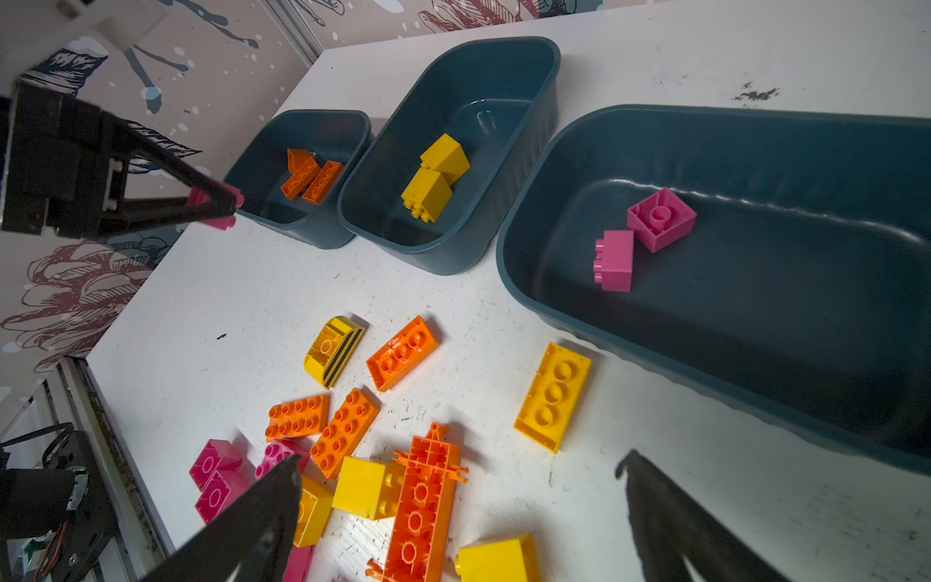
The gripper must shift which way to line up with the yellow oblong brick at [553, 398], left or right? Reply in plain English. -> To grasp the yellow oblong brick at [553, 398], the jaws have to slide right.
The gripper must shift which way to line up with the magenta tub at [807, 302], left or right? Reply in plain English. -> To grasp the magenta tub at [807, 302], the jaws have to slide right.
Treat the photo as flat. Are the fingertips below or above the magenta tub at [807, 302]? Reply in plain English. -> The fingertips appear below the magenta tub at [807, 302] in the photo.
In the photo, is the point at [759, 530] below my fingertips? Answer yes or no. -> Yes.
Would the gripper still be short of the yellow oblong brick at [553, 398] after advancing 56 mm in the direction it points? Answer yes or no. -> yes
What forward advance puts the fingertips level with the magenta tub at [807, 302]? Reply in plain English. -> Moving straight along its axis, the tool tip reaches the level of the magenta tub at [807, 302] after 4.4 in.
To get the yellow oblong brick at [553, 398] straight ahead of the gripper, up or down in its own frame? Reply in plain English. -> In the gripper's own frame, pointing straight at the yellow oblong brick at [553, 398] requires the gripper to move down.
